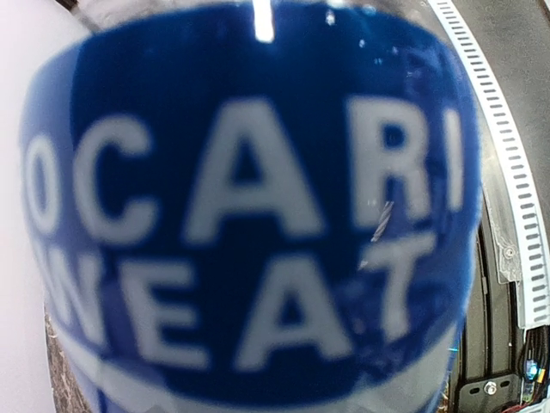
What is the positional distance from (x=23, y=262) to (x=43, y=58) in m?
0.51

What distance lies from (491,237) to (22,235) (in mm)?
795

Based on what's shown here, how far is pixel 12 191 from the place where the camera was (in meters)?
0.47

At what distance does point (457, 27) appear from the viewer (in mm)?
290

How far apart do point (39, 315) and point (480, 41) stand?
3.040ft

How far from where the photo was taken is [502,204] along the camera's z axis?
238 millimetres

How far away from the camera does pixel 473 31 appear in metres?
0.28

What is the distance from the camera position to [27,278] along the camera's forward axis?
475 mm

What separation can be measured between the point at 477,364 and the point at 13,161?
85.6cm

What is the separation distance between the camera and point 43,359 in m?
0.46

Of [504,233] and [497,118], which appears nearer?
[504,233]

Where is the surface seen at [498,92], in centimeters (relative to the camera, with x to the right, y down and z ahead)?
(27.4, -13.7, 25.7)

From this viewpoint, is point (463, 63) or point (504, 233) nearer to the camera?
point (504, 233)

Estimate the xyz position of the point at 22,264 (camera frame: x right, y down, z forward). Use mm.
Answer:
(-525, 122, 471)

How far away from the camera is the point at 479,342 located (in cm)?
22.0

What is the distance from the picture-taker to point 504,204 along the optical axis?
237mm

